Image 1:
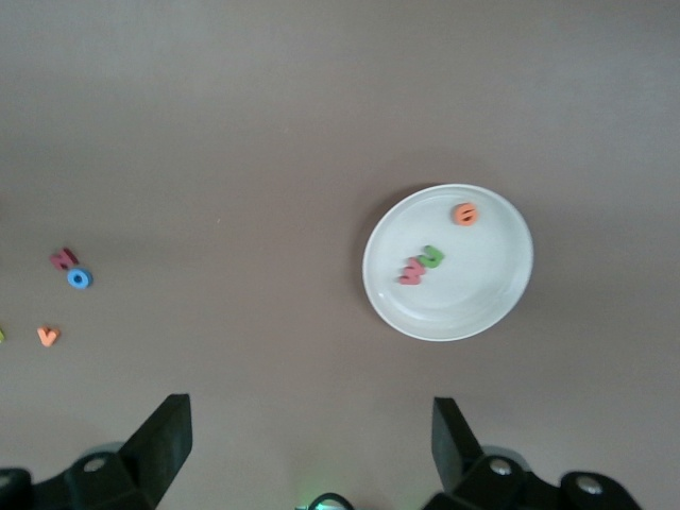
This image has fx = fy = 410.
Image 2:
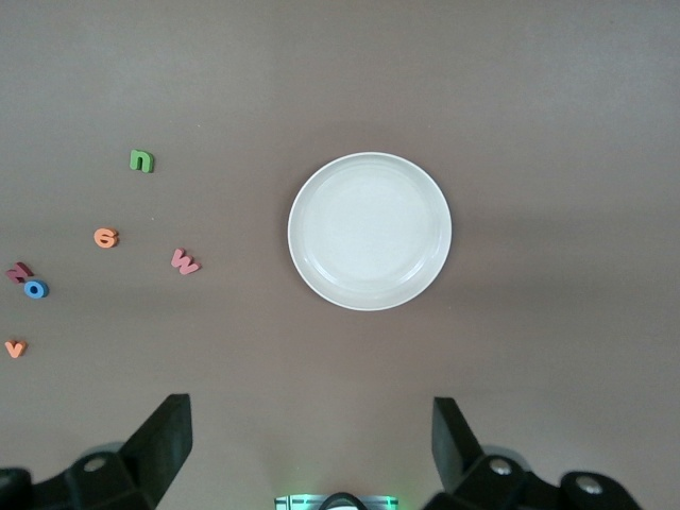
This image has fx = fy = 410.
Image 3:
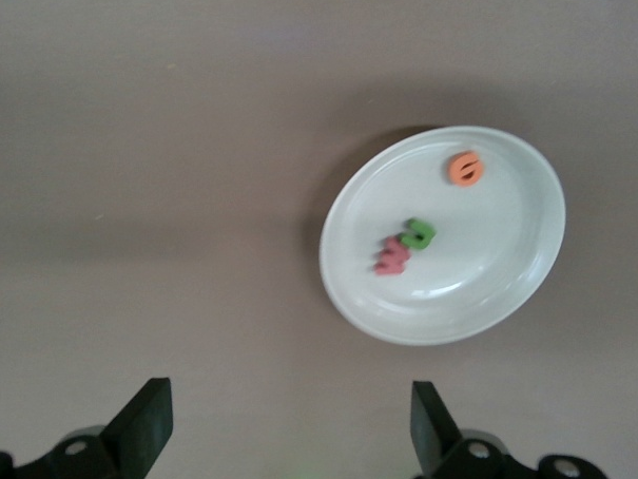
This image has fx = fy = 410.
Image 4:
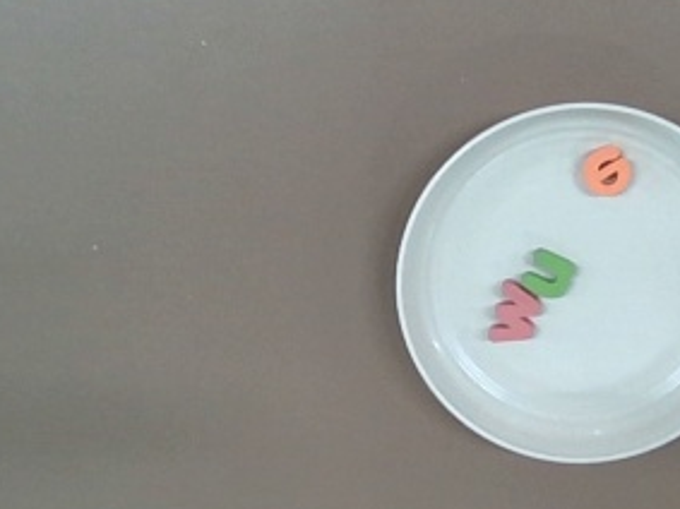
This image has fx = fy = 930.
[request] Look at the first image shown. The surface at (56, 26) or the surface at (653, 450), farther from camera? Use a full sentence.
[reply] Between the surface at (56, 26) and the surface at (653, 450), the greater distance from the camera belongs to the surface at (653, 450).
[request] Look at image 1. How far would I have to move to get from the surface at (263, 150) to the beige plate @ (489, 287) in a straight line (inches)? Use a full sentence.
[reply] The actual distance between the surface at (263, 150) and the beige plate @ (489, 287) is close to 12.5 inches.
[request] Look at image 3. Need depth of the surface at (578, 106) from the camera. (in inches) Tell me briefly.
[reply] The surface at (578, 106) sits 12.0 inches from the camera.
